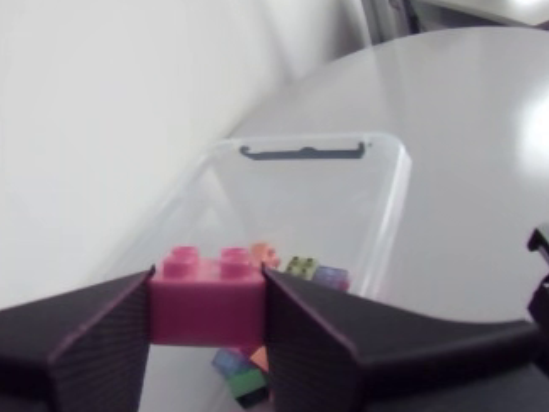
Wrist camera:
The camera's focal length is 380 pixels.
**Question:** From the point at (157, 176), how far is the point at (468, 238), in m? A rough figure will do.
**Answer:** That's roughly 0.49 meters.

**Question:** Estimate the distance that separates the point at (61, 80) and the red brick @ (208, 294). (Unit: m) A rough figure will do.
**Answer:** My estimate is 0.50 meters.

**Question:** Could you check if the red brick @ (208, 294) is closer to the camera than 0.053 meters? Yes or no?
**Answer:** no

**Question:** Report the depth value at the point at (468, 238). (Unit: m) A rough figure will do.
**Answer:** Around 0.40 meters.

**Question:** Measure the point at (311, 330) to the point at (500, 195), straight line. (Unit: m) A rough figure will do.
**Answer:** approx 0.45 meters

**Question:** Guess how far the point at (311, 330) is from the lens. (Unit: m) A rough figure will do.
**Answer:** About 0.07 meters from the camera.

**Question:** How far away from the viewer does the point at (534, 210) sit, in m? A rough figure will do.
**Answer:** Approximately 0.39 meters.

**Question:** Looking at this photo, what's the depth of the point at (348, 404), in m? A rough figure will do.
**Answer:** The camera is 0.05 meters from the point at (348, 404).

